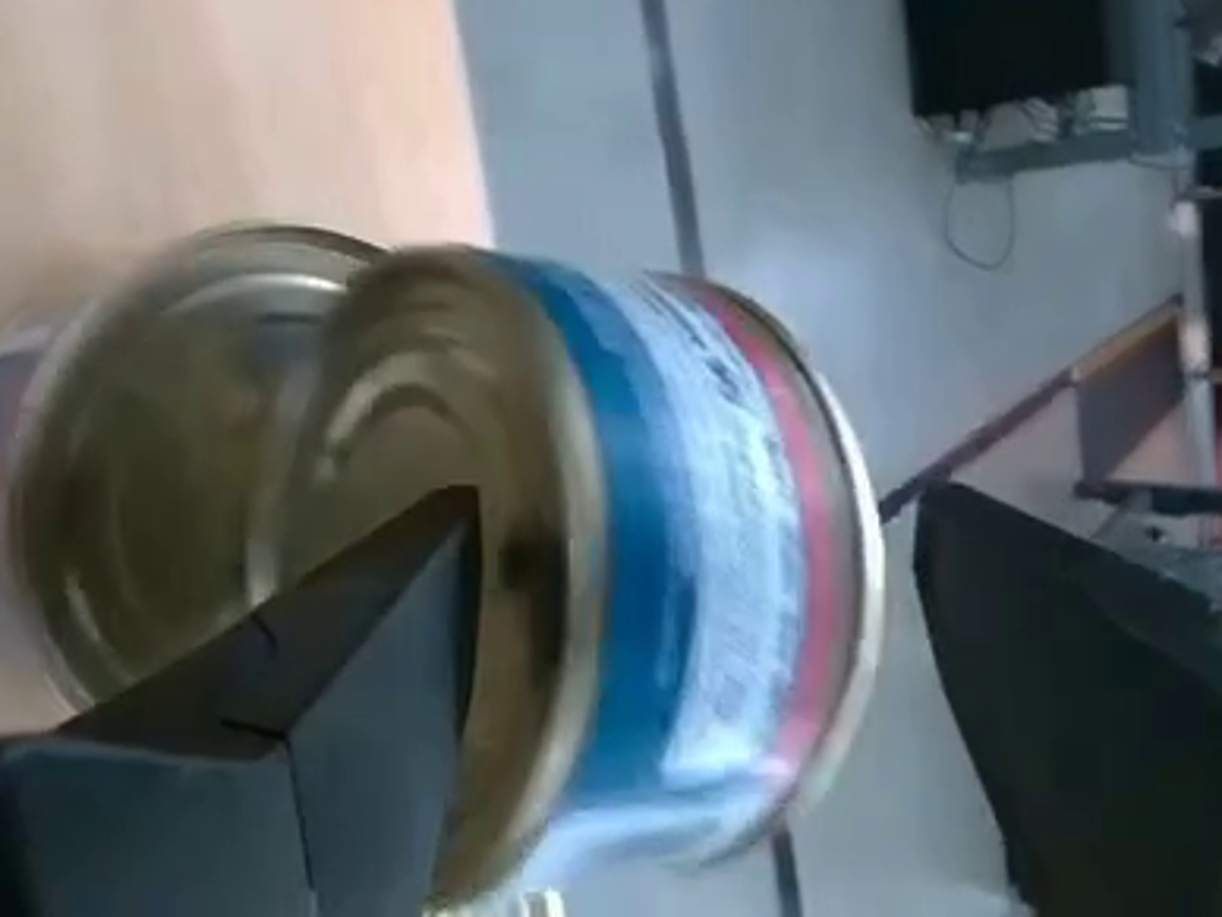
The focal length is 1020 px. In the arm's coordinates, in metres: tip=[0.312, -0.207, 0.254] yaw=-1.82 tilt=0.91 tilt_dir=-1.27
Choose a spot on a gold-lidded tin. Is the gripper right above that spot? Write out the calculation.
Gold-lidded tin: at (127, 414)
Going straight down, the gripper lands at: (715, 523)
Gap right in the image: about -0.028 m
Gap up in the image: about 0.012 m
Image right, in the arm's axes = (cos(yaw), sin(yaw)) = (cos(-1.82), sin(-1.82)) = (-0.247, -0.969)
Image up, in the arm's axes = (-sin(yaw), cos(yaw)) = (0.969, -0.247)
Move = gap right * image right + gap up * image up = -0.028 * (-0.247, -0.969) + 0.012 * (0.969, -0.247) = (0.019, 0.024) m
Target = tip + move = (0.312, -0.207) + (0.019, 0.024) = (0.331, -0.183) m
Length of the move = sqrt(0.019^2 + 0.024^2) = 0.031 m
Lined up (within 0.02 m)? 0.031 >= 0.02, so no
